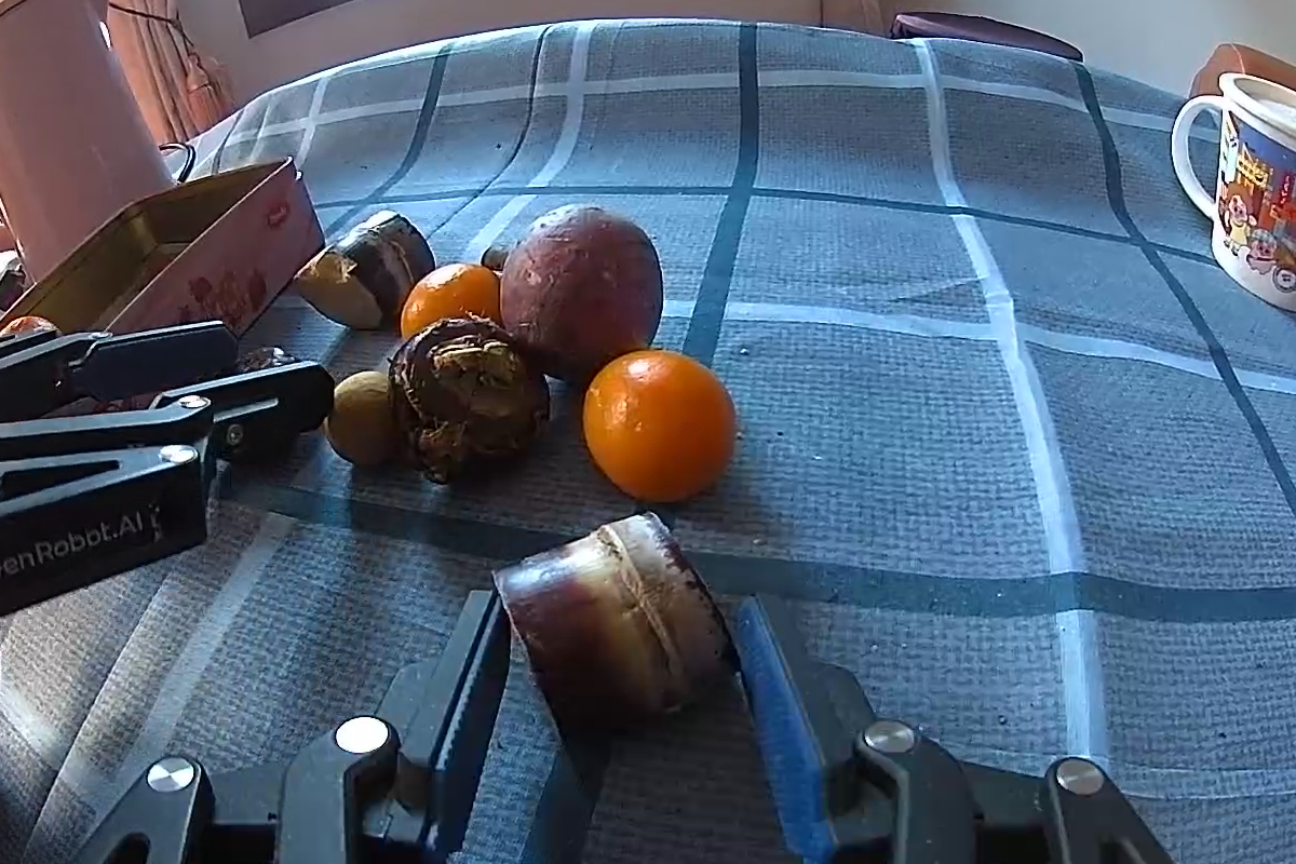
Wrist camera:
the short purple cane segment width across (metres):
0.032
